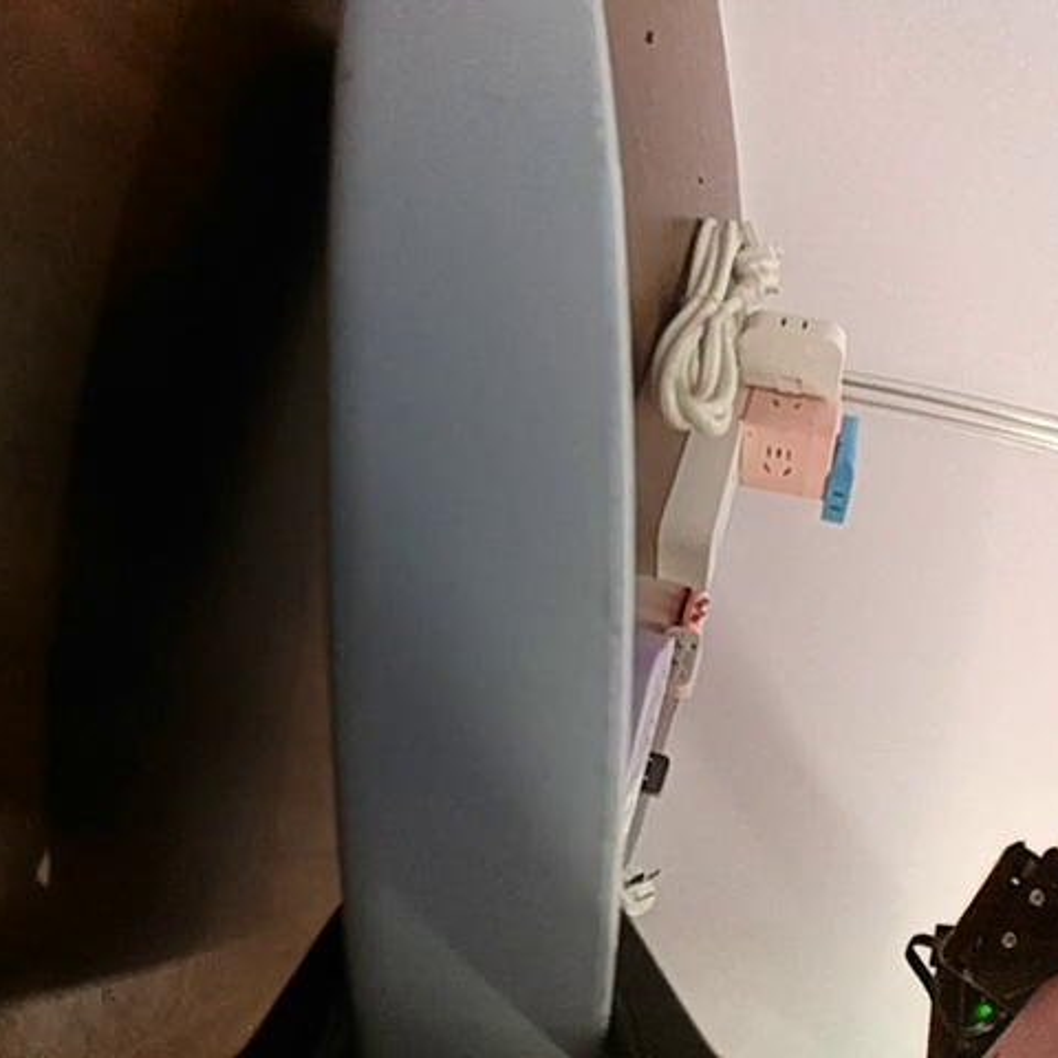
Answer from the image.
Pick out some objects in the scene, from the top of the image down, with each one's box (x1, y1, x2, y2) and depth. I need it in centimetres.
white coiled cable: [650, 218, 782, 436], 28.4 cm
blue plug: [822, 414, 860, 525], 42.3 cm
white power strip: [657, 417, 741, 591], 38.9 cm

